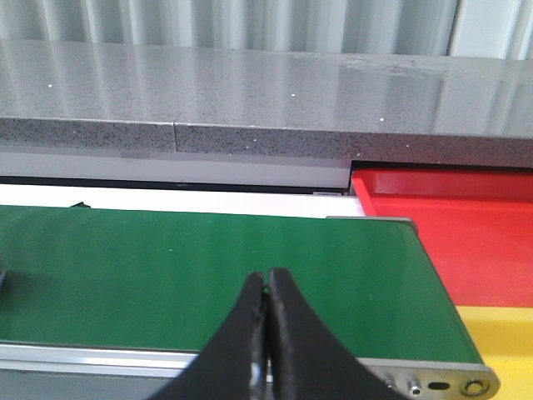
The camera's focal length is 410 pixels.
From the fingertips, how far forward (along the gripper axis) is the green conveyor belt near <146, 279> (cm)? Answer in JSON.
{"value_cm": 14.6}
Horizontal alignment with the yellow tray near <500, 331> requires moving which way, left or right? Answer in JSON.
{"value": "right"}
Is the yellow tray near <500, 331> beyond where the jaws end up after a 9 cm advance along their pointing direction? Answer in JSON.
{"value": true}
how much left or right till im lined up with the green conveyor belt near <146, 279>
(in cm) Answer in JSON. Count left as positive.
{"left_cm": 8.5}
